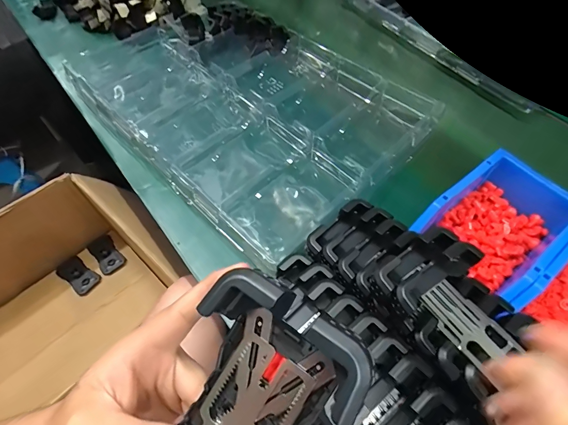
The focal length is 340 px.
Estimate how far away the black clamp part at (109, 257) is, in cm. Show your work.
Endpoints: (95, 239), (117, 270)
Physical size: about 9.7 cm
Apparent size = sqrt((117 - 95)^2 + (270 - 239)^2) = 38 px
Distance = focal length * physical size / apparent size = 340 * 9.7 / 38 = 86.8 cm
